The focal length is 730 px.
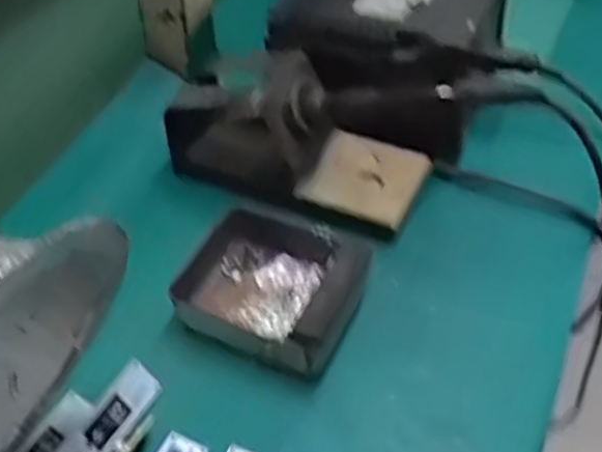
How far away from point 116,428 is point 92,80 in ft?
1.084

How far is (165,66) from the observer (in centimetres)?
56.1

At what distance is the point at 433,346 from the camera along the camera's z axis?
0.416 meters

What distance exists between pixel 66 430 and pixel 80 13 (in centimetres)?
33.3

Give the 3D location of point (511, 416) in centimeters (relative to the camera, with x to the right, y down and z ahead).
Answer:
(11.9, 10.8, 41.3)

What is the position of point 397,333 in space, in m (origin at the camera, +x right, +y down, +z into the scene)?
(0.054, 0.060, 0.412)

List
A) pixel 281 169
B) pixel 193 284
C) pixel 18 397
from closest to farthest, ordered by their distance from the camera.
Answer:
pixel 18 397 < pixel 193 284 < pixel 281 169

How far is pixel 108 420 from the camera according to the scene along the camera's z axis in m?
0.359

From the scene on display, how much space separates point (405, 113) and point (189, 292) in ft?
0.585

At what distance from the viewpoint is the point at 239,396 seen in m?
0.388

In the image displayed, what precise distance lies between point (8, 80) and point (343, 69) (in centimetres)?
28.6

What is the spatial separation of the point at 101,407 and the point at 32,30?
0.343 metres

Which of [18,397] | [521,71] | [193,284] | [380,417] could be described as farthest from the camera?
[521,71]

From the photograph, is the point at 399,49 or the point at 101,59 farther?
the point at 101,59

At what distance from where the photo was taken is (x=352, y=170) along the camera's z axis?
487 millimetres

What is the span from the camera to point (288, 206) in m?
0.474

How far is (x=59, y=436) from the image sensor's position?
1.165 ft

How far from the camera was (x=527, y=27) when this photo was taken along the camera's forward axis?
0.781 meters

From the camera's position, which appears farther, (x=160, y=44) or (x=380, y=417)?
(x=160, y=44)

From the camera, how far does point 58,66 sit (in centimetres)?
59.5

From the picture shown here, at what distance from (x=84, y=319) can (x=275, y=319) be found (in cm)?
11.4

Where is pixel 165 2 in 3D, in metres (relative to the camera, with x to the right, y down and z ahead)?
(-0.096, -0.157, 0.521)
